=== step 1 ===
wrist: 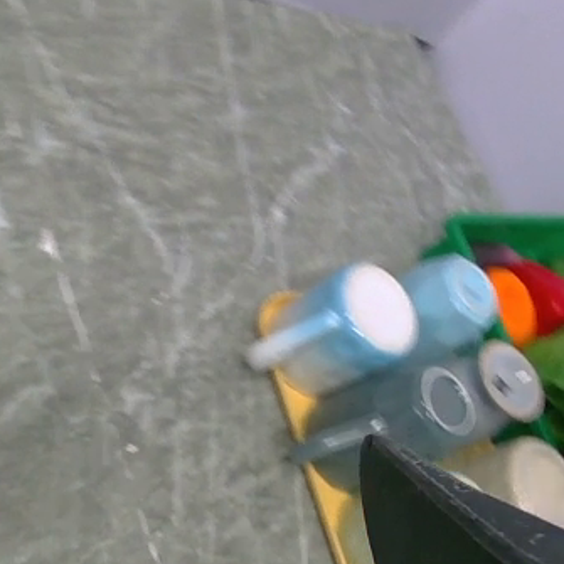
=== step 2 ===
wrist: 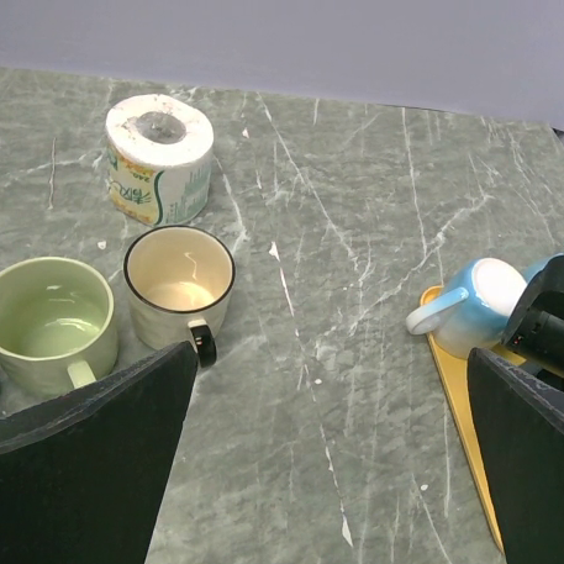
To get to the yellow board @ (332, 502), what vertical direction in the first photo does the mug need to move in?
Down
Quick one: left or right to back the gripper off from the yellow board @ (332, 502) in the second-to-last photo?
Left
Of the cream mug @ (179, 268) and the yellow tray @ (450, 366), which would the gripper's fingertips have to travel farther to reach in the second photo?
The yellow tray
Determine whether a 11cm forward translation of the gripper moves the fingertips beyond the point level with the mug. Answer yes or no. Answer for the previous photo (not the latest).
No
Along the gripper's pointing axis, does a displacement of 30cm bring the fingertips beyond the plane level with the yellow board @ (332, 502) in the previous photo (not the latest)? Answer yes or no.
Yes
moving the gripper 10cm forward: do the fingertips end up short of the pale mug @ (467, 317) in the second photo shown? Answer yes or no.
Yes
